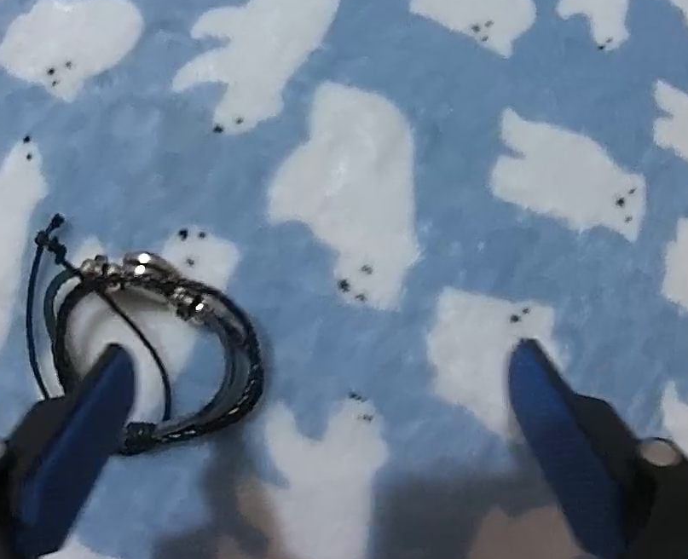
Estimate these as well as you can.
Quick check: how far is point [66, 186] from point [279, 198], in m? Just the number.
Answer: 0.076
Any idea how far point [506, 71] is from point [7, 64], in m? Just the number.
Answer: 0.208
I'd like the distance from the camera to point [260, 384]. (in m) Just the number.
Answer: 0.159
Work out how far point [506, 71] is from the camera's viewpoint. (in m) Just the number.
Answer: 0.202
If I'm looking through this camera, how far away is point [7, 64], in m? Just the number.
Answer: 0.164
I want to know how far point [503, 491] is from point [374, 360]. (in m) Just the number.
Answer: 0.070
